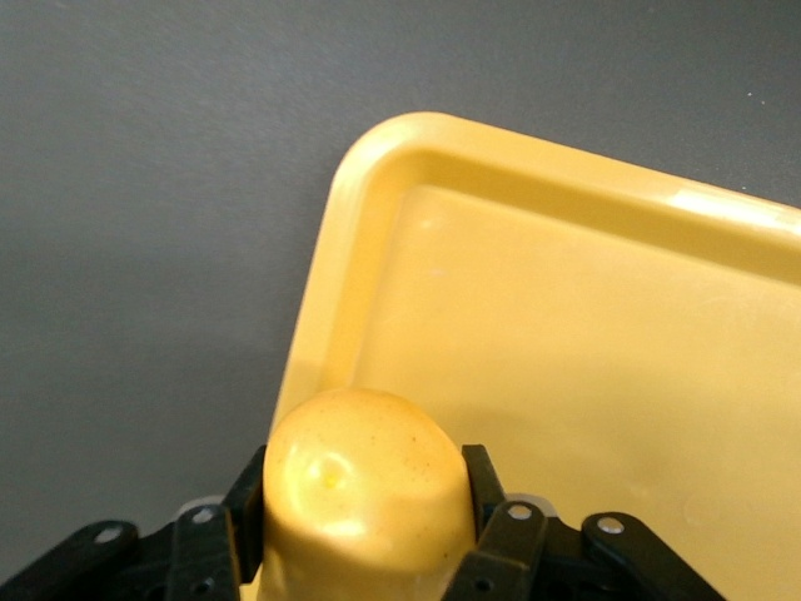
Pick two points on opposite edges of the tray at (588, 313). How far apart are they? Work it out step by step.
Actual size: about 14.9 cm
Edge pixels: (537, 494), (626, 165)
Apparent size = sqrt((626 - 537)^2 + (494 - 165)^2) = 341 px
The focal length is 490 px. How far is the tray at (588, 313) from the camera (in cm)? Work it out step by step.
Distance = focal length * actual size / apparent size = 490 * 14.9 / 341 = 21.4 cm
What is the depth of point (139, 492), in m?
0.246
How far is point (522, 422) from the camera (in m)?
0.222
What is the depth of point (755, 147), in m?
0.207
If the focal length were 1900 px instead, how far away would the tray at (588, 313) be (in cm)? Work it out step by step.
Distance = focal length * actual size / apparent size = 1900 * 14.9 / 341 = 83.0 cm
